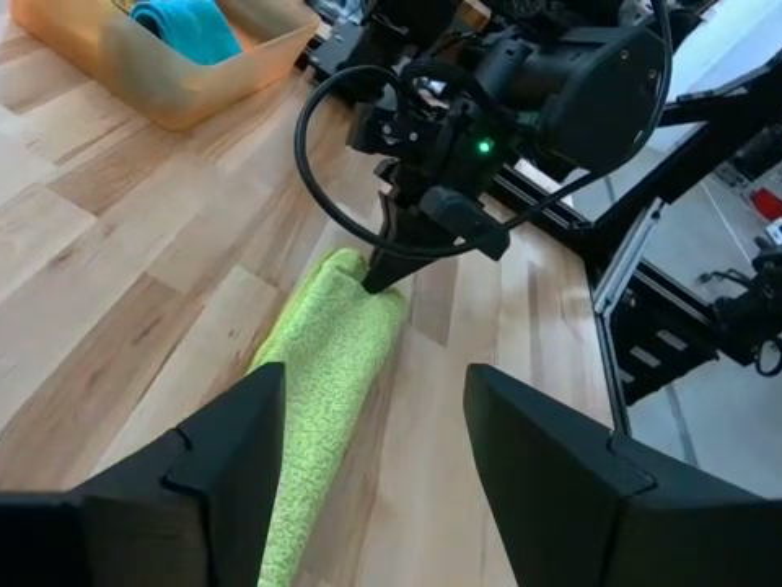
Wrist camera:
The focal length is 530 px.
the teal blue towel at pixel column 199, row 41 lateral displacement = 128 millimetres to the left
EE vertical move in image to aim at the teal blue towel at pixel column 199, row 41 = Up
end effector to the teal blue towel at pixel column 199, row 41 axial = 397 millimetres
